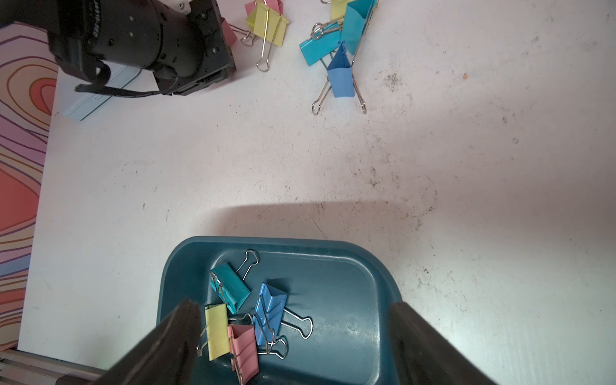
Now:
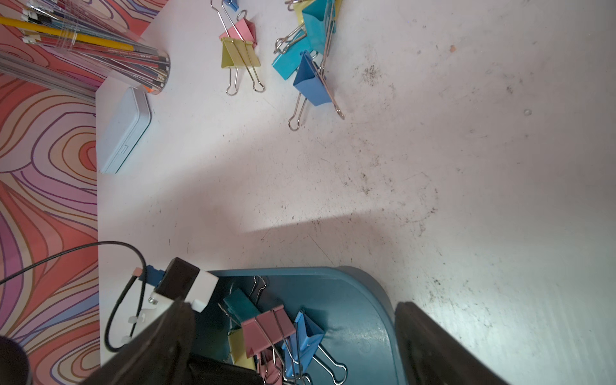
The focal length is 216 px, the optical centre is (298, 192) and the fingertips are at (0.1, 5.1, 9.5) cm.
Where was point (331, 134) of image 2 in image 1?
[347, 126]
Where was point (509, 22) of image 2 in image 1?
[511, 66]
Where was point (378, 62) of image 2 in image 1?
[401, 71]
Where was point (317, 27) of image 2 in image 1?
[356, 23]
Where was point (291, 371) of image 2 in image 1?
[262, 337]
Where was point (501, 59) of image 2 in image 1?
[501, 94]
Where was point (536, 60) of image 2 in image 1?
[527, 101]
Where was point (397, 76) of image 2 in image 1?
[415, 88]
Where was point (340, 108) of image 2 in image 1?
[365, 103]
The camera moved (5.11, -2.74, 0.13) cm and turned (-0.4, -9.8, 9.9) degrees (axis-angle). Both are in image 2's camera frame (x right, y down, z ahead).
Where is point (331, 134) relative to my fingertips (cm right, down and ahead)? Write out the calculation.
Same point in image 1: (347, 126)
Lens distortion: small
Without the rotation = (347, 126) rotated by (0.4, 9.8, -9.9) degrees = (375, 110)
Parallax in x = 375 − 331 = 44 px
Pixels from centre = 375 − 298 = 77 px
Depth = (focal length × move right − pixels from centre × move ahead) ÷ parallax = (216 × 5.11 − 77 × 0.13) ÷ 44 = (1103.76 − 10.01) ÷ 44 = 1093.75 ÷ 44 = 24.9 cm
Right of the camera ≈ 3.8 cm
Down from the camera ≈ -6.2 cm
From the fingertips = (right, down, depth) − fingertips = (3.8, -6.2, 24.9) − (0.1, 5.1, 9.5) = (3.7, -11.3, 15.4) cm
Would closing now pinch that exact spot? no
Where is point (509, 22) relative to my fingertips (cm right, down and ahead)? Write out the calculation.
Same point in image 1: (511, 66)
Lens distortion: small
Without the rotation = (511, 66) rotated by (0.4, 9.8, -9.9) degrees = (567, -9)
Parallax in x = 567 − 509 = 58 px
Pixels from centre = 567 − 298 = 269 px
Depth = (focal length × move right − pixels from centre × move ahead) ÷ parallax = (216 × 5.11 − 269 × 0.13) ÷ 58 = (1103.76 − 34.97) ÷ 58 = 1068.79 ÷ 58 = 18.4 cm
Right of the camera ≈ 18.1 cm
Down from the camera ≈ -13.6 cm
From the fingertips = (right, down, depth) − fingertips = (18.1, -13.6, 18.4) − (0.1, 5.1, 9.5) = (18.0, -18.7, 8.9) cm
Would closing now pinch that exact spot? no
